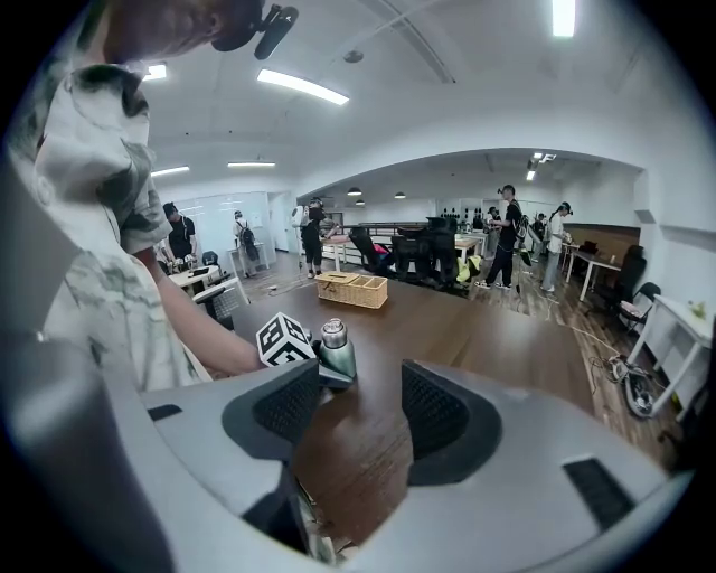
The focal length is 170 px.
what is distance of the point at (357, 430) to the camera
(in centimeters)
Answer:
~24.2cm
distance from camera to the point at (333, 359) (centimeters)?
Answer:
~32.0cm
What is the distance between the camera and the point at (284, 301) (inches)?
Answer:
~29.6in
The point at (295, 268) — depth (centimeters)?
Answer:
~437.5cm
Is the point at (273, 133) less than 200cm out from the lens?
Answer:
no
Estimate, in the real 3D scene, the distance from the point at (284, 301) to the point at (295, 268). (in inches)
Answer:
~153.5in
